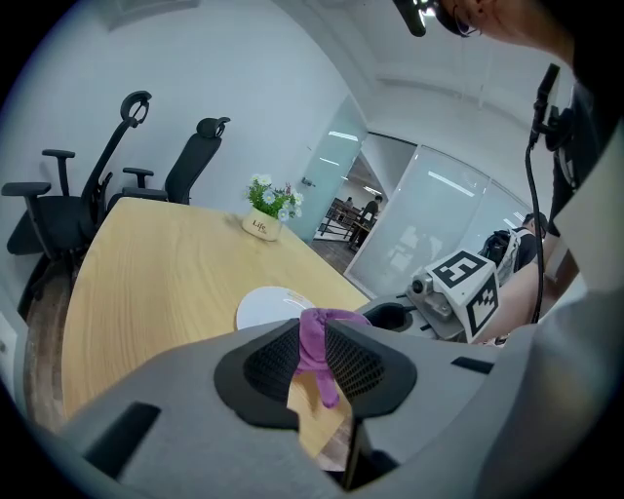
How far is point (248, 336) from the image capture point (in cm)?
7.8

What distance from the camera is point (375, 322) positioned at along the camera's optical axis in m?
0.182

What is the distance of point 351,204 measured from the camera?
3.794m

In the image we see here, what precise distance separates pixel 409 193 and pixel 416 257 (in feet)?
2.944

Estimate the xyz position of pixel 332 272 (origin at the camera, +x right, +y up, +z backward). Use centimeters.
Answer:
(6.9, -8.7, -49.5)

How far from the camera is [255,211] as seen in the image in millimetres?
417

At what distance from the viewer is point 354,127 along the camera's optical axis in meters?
1.849

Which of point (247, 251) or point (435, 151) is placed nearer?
point (247, 251)

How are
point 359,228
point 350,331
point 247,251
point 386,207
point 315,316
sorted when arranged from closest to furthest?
point 350,331 < point 315,316 < point 247,251 < point 386,207 < point 359,228

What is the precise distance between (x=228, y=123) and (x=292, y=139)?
71.5 centimetres

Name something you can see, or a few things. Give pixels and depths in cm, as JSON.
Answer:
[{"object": "cloth", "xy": [315, 346], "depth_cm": 13.7}]

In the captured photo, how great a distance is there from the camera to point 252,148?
3.990 feet

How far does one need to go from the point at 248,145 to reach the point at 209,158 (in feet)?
2.104

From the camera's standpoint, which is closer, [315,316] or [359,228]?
[315,316]

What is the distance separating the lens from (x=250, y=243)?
1.281 feet

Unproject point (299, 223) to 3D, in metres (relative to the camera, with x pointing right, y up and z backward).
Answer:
(-0.202, 0.368, -2.303)

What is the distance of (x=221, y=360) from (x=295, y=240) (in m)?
0.540

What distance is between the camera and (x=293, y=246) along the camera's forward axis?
0.529 metres
